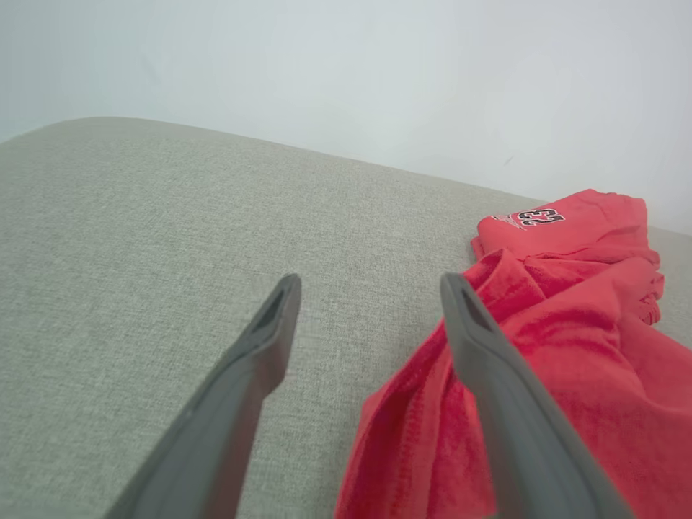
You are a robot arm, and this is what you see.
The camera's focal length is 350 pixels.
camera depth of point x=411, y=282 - 24 cm
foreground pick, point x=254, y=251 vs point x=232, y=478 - Point x=232, y=478
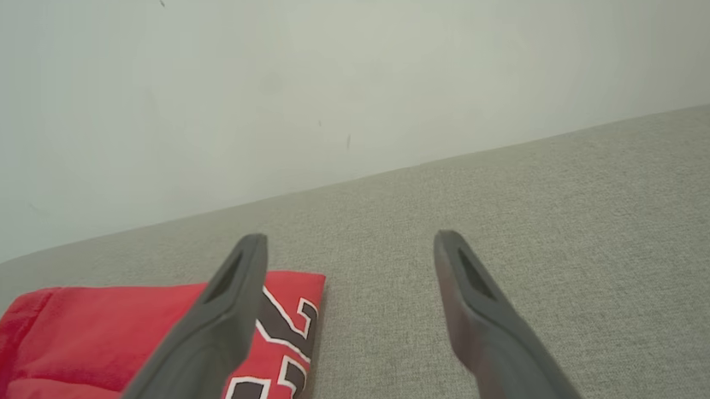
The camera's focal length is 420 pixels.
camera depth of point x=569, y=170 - 35 cm
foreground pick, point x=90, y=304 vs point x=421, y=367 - Point x=421, y=367
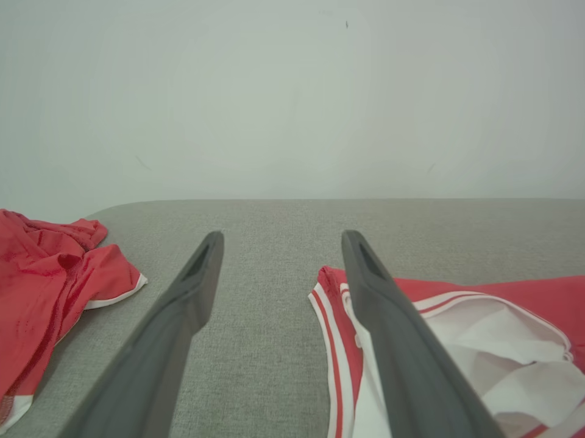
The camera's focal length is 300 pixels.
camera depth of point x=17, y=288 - 22 cm
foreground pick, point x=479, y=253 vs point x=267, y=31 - Point x=479, y=253
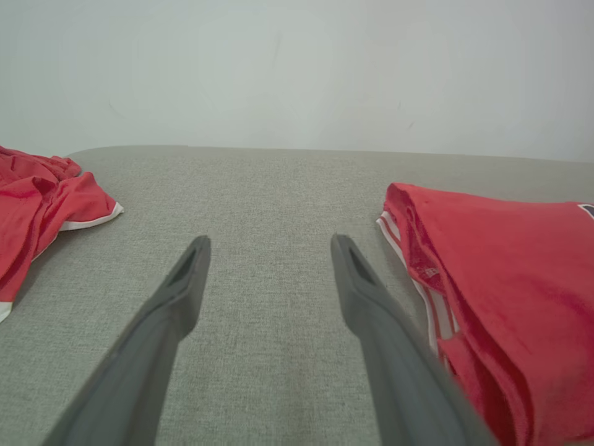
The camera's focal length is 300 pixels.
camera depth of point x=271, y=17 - 50 cm
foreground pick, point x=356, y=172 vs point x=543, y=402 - Point x=543, y=402
